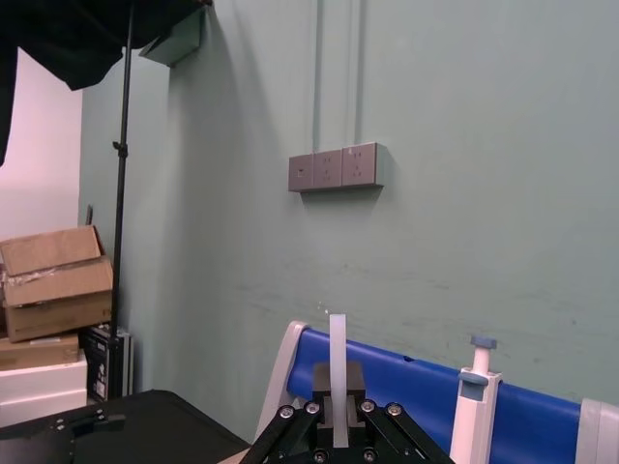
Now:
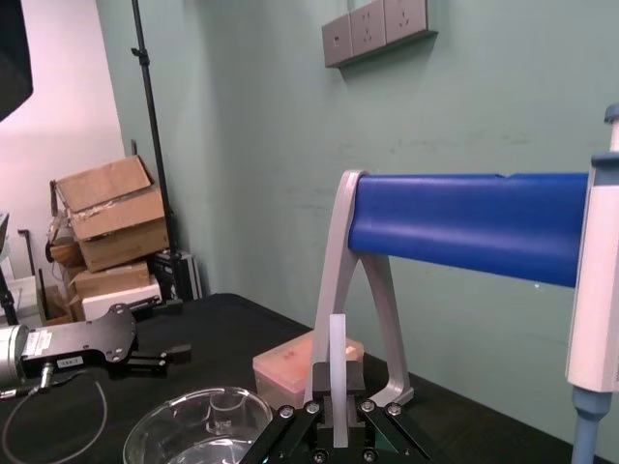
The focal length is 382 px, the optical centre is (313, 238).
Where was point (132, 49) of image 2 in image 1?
[114, 143]
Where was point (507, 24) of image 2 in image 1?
[436, 194]
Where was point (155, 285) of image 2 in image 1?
[82, 362]
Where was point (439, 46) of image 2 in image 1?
[384, 197]
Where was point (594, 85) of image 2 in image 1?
[496, 256]
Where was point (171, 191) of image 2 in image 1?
[122, 266]
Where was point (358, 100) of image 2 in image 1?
[313, 222]
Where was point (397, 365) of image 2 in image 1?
out of view
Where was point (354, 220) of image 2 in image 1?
[294, 367]
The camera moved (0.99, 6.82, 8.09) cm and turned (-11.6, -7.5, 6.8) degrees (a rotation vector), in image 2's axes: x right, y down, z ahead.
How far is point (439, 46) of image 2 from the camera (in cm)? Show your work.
Match in image 1: (384, 197)
Lens distortion: small
Without the rotation = (384, 197) rotated by (11.6, 7.5, -6.8) degrees = (431, 101)
Shift in y = 101 − 46 = 55 px
Pixels from centre = 101 − 238 = -137 px
Depth = (focal length × move down − pixels from centre × move ahead) ÷ shift = (382 × 6.82 − (-137) × 8.09) ÷ 55 = (2605.24 − (-1108.33)) ÷ 55 = 3713.57 ÷ 55 = 67.5 cm
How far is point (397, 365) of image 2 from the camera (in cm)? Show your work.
Match in image 1: out of view, so can't triangulate
Estimated depth ≈ 43.5 cm
